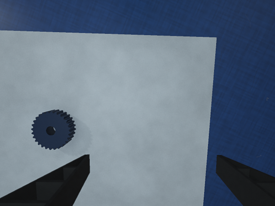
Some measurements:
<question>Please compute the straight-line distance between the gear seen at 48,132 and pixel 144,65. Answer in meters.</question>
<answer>Roughly 0.144m</answer>
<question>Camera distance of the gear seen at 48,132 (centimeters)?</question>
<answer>Roughly 19.1cm</answer>
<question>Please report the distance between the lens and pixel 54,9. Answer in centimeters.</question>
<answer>Roughly 19.0cm</answer>
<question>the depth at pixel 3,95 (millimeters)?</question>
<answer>Roughly 200mm</answer>
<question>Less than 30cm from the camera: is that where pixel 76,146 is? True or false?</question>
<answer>True</answer>
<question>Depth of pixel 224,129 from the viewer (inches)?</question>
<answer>Roughly 7.9in</answer>
